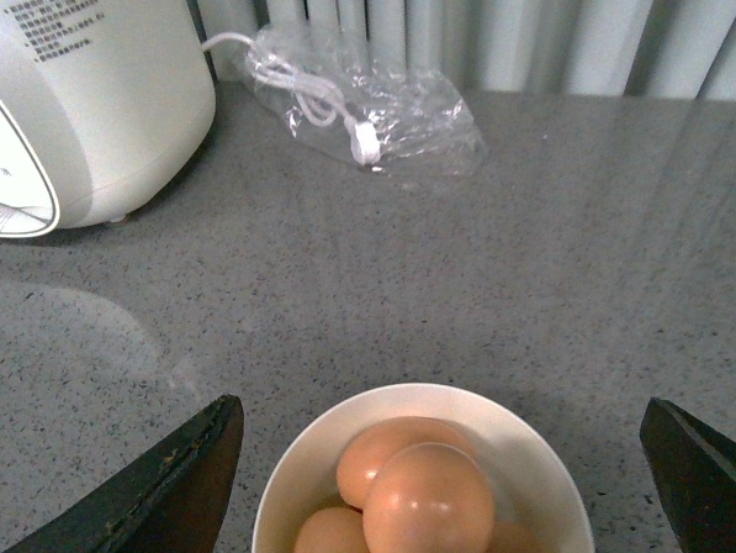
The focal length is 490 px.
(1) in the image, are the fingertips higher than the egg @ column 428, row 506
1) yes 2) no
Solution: 1)
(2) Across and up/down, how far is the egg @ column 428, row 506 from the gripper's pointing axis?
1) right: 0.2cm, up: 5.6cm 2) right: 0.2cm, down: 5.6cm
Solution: 2)
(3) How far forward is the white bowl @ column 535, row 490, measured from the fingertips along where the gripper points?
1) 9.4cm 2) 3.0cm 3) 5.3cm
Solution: 3)
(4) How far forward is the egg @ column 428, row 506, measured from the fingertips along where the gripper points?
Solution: 2.0cm
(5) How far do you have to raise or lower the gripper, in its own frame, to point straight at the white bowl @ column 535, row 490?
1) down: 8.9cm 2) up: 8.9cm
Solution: 1)
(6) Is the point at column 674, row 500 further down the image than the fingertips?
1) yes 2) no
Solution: 1)
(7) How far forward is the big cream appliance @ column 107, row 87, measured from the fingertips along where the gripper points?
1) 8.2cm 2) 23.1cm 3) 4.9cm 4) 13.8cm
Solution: 2)
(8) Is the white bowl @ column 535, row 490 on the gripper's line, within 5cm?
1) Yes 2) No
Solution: 2)
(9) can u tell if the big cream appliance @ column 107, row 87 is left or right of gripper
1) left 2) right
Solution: 1)
